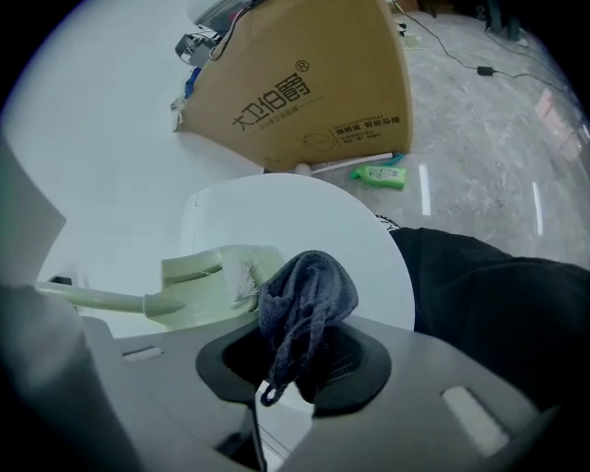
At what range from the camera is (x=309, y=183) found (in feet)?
0.465

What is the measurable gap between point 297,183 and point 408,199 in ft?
1.711

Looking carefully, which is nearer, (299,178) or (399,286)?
(399,286)

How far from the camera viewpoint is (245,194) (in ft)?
0.690

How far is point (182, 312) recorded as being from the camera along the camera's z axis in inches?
4.15

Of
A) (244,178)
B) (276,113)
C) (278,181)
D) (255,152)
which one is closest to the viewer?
(278,181)

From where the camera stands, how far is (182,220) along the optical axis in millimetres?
460

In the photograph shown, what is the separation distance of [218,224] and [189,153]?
554 mm

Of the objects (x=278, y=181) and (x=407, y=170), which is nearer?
(x=278, y=181)

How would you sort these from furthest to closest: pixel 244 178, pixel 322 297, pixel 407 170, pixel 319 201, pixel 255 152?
pixel 255 152
pixel 407 170
pixel 244 178
pixel 319 201
pixel 322 297

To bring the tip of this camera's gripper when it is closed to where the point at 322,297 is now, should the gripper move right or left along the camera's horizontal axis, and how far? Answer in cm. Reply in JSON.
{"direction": "right", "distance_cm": 2.5}

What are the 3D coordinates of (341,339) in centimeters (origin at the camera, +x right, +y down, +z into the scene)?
(2.6, 5.5, 6.5)

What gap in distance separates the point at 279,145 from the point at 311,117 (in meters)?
0.233

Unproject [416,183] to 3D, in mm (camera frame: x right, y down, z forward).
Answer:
(468, -218, 409)

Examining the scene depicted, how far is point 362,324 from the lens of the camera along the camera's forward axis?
7.1cm

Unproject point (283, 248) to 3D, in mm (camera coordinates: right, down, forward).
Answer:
(-13, 9, 159)

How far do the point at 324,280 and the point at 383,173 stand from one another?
0.567 metres

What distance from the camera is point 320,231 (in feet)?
0.440

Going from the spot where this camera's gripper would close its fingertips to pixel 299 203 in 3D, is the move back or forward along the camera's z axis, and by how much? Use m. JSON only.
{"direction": "forward", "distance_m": 0.044}

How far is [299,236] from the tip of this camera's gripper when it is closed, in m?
0.072

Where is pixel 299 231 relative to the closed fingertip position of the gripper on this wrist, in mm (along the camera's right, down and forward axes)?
(12, -62, 42)

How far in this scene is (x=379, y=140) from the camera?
1.351 ft

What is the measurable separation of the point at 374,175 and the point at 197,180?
795mm

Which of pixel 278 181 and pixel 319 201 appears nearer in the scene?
pixel 319 201

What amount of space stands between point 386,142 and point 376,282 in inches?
23.10

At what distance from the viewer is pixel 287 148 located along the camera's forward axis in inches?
23.41

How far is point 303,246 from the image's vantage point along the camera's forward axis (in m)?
0.144
